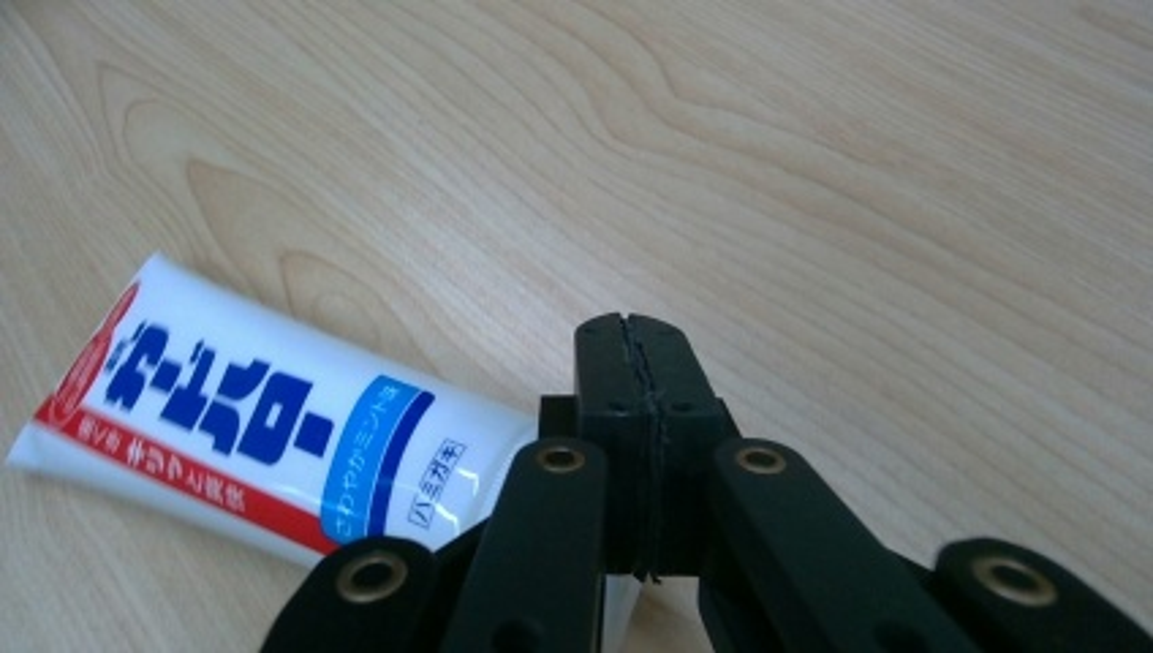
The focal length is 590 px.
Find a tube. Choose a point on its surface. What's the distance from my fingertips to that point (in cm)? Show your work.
Where the fingertips would meet: pixel (622, 360), depth ≈ 11.2 cm
Tube: pixel (256, 414), depth ≈ 12.5 cm
Forward = object depth - fingertip depth = 12.5 - 11.2 = 1.3 cm
Right of the fingertips ≈ -7.6 cm
Down from the fingertips ≈ 1.2 cm
Straight-line distance = sqrt(forward^2 + right^2 + down^2) = sqrt(1.3^2 + (-7.6)^2 + 1.2^2) = 7.8 cm
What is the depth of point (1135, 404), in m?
0.130
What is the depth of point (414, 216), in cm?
17.2
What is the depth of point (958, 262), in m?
0.149
